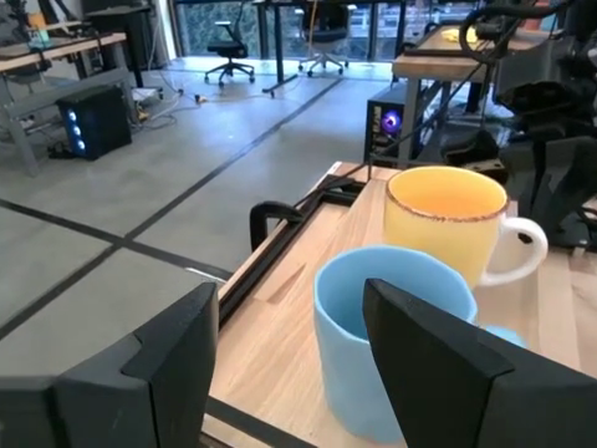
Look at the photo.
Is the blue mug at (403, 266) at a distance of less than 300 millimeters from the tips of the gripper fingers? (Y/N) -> Y
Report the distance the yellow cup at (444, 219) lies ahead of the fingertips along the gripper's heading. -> About 17 centimeters, forward only.
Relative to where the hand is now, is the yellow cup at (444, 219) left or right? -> Right, no doubt.
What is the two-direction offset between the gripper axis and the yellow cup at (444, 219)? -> The gripper should go 12 centimeters to the right and 3 centimeters down.
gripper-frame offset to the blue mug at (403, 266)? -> Using the gripper's own axes, the move from the fingertips to the blue mug at (403, 266) is 9 centimeters to the right, 6 centimeters down and 14 centimeters forward.
